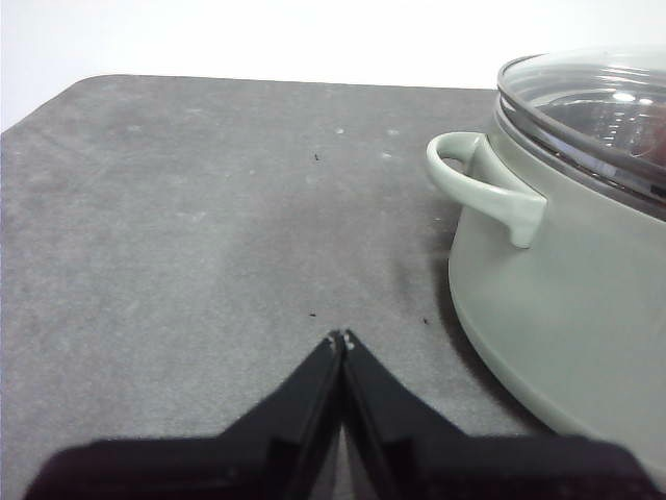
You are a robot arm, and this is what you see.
Would moving the gripper 13 cm in its pointing direction leave it still before the steamer located at (562,282)? (Y/N)

N

How far is the steamer located at (562,282) displaced sideways from the gripper fingers? Round it.

right 9 cm

